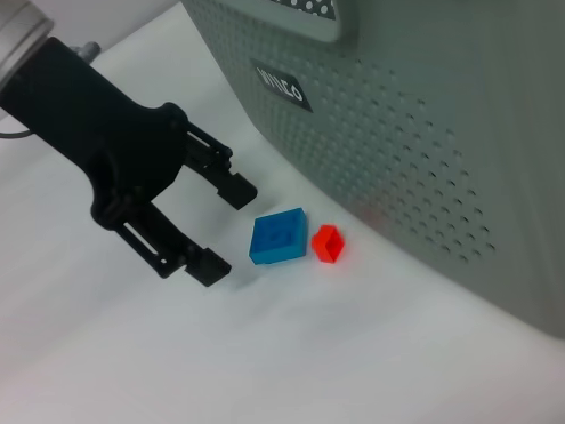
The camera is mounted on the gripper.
If one sentence says the storage bin seen at column 438, row 86 is not left of centre and another says the storage bin seen at column 438, row 86 is not right of centre, which sentence is correct, the second or the first?
the first

To look directly at the storage bin seen at column 438, row 86, should a person facing the camera head-on turn right or left?
left

